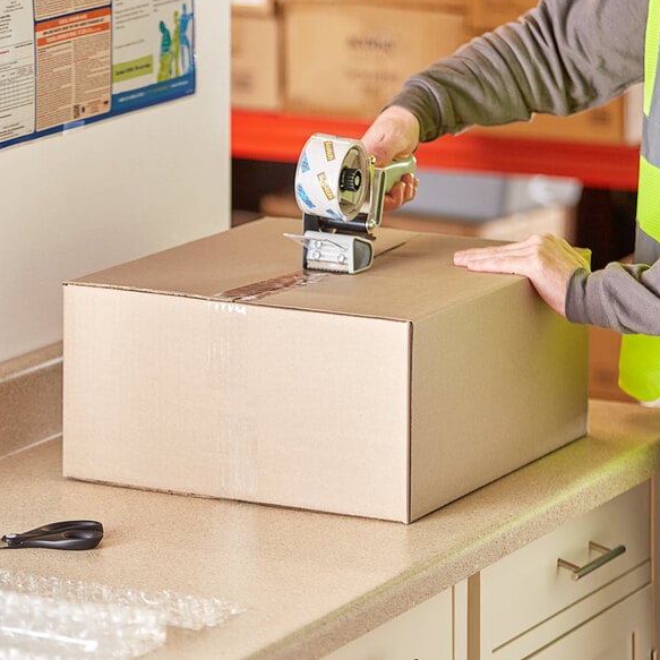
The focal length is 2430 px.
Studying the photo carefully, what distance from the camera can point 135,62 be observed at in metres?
3.00

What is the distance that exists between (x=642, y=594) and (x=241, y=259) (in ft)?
2.17

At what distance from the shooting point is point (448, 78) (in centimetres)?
297

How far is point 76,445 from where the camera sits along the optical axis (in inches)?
99.7

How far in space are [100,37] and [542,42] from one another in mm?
547

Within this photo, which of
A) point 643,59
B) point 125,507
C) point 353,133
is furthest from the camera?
point 353,133

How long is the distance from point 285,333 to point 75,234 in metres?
0.69

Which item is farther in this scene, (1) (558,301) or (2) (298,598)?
(1) (558,301)

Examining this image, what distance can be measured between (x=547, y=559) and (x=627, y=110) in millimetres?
2519

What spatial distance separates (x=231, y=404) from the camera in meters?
2.37

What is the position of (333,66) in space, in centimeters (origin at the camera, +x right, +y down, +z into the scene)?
(1, -58, 536)

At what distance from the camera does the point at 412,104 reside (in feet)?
9.52

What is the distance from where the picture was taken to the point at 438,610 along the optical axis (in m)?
2.30

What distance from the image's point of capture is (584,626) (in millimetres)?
2699

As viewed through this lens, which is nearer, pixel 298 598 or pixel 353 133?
pixel 298 598

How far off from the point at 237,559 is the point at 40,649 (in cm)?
32

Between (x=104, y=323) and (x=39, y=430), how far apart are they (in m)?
0.37

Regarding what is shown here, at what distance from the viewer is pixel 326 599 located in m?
2.06

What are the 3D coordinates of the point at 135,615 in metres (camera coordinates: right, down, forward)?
(-0.16, 0.23, 2.00)

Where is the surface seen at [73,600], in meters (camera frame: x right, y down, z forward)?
(-0.22, 0.23, 2.06)

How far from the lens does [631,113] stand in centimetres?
495

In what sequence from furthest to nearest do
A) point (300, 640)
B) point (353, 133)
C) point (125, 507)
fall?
point (353, 133), point (125, 507), point (300, 640)

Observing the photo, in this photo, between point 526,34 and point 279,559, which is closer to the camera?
point 279,559
